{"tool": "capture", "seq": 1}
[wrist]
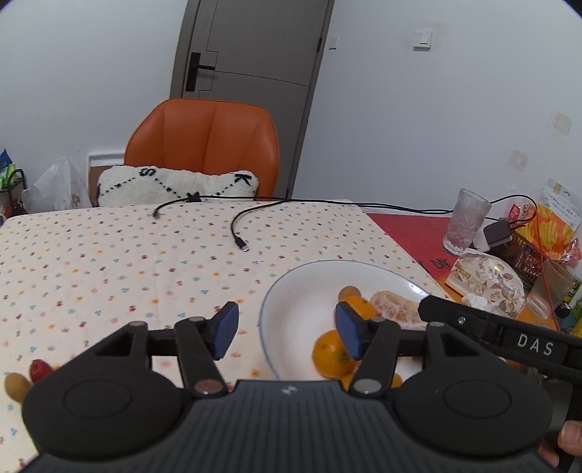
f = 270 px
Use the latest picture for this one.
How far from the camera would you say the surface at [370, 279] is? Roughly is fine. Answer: about 30 centimeters
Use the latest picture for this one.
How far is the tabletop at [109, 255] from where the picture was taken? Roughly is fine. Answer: about 28 centimeters
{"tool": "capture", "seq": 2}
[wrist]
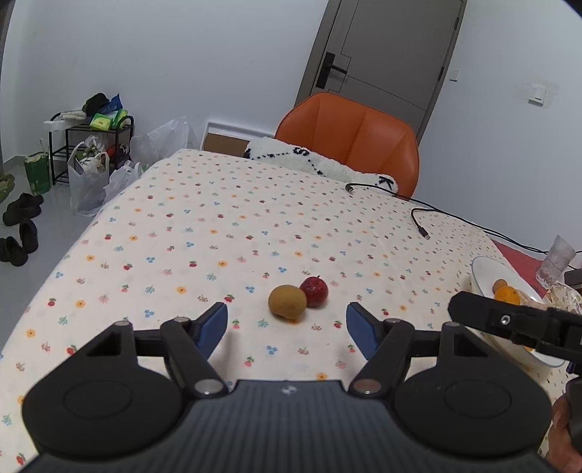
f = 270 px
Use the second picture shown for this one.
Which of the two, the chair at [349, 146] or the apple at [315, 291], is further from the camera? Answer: the chair
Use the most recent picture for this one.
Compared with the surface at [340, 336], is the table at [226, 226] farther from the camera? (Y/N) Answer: Y
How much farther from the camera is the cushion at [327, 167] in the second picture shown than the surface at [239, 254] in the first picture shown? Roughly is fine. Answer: 43 centimeters
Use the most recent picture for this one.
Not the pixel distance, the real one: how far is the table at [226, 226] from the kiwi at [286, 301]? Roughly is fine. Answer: about 12 centimeters
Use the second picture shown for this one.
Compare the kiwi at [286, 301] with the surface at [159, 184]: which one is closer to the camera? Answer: the kiwi at [286, 301]
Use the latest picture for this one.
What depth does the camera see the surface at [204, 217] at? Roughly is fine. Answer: about 28 centimeters
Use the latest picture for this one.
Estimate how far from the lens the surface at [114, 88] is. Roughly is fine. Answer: about 126 centimeters
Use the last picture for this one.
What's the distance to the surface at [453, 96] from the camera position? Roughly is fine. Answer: about 126 centimeters
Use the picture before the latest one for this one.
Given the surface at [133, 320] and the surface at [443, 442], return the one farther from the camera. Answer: the surface at [133, 320]
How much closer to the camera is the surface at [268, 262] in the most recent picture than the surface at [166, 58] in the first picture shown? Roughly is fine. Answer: 87 centimeters
